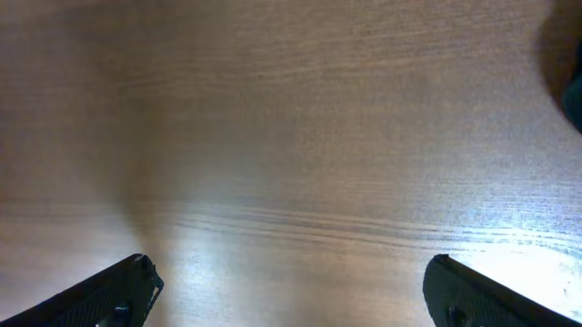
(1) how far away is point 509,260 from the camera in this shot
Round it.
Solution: 0.27 meters.
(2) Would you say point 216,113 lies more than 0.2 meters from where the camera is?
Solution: Yes.
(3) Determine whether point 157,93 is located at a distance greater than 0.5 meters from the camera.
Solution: No.
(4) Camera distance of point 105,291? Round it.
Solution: 0.07 meters.
